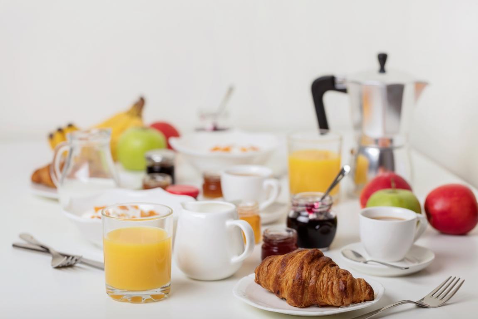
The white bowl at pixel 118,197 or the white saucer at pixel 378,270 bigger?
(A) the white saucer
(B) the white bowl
B
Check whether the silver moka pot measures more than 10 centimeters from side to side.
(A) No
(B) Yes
B
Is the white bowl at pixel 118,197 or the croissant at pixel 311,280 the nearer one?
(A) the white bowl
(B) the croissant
B
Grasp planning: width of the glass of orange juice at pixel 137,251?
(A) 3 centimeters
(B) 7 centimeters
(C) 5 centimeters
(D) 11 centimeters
B
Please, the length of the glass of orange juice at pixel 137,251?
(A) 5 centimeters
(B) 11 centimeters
B
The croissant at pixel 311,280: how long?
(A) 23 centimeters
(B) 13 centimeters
B
